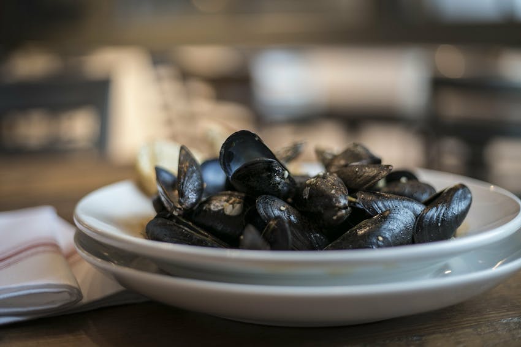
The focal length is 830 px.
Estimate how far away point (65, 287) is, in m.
0.503
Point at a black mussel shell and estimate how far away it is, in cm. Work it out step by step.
Location: (379, 232)
Edges: (325, 247), (414, 220)
Size in pixels = √((414 − 325)² + (247 − 220)²) = 93 px
Real size ≈ 5.3 cm
Distance = focal length × real size ÷ size in pixels = 830 × 5.3 ÷ 93 = 47.3 cm
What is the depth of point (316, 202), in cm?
49.3
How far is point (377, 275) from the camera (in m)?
0.445
